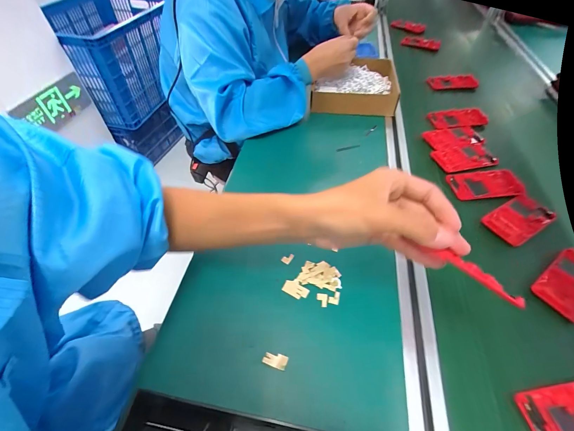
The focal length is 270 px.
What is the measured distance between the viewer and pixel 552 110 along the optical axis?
2.433 feet

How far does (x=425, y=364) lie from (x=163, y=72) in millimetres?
836

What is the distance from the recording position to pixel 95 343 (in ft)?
1.222

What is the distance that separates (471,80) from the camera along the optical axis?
75.1 cm

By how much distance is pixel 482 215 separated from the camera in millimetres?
458

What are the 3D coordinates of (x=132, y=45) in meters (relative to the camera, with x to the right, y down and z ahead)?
(-0.708, -0.779, 1.263)

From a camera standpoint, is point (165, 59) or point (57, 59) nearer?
point (165, 59)

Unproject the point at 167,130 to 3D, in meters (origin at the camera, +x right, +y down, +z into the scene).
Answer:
(-0.738, -0.522, 1.691)

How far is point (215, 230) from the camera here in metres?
0.327

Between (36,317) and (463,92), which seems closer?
(36,317)

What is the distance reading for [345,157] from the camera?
23.75 inches

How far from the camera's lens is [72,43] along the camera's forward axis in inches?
42.58

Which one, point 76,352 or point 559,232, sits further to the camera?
point 559,232

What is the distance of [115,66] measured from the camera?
1.222 metres

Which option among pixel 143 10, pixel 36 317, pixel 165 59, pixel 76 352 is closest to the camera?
pixel 36 317

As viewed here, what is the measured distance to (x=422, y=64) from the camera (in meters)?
1.056

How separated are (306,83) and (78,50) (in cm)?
105.2

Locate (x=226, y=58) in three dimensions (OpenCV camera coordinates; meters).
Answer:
(-0.128, -0.328, 0.575)

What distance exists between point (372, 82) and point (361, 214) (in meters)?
0.573

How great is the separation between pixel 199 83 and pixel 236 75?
0.079 meters

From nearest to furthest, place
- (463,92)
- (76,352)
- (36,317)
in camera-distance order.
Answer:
(36,317) → (76,352) → (463,92)

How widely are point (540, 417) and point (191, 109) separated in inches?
32.91

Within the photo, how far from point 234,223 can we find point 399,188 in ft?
0.589
